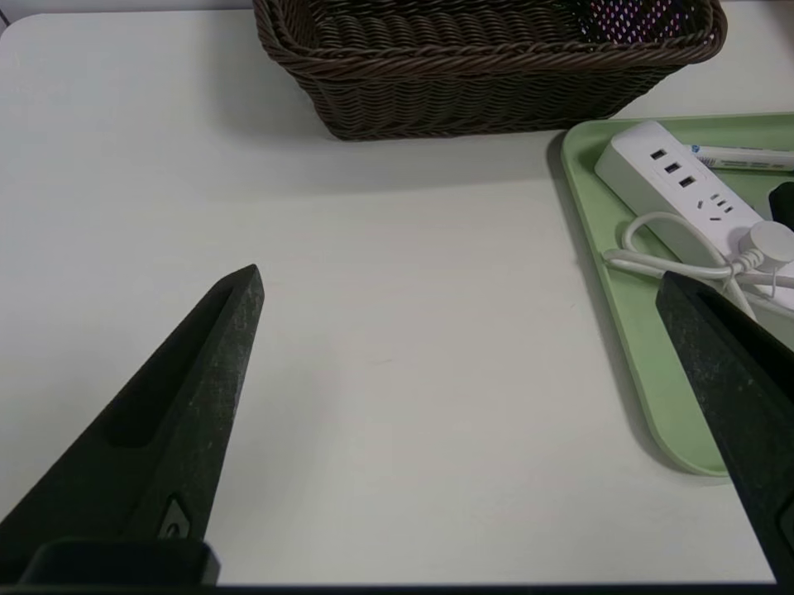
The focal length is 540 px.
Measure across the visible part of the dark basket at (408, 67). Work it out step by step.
Real size ≈ 24.4 cm
Edge pixels: (286, 69), (677, 69)
Size in the image = 677 - 286 = 391 px
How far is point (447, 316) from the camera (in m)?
0.336
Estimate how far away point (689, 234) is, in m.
0.343
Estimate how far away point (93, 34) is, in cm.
43.3
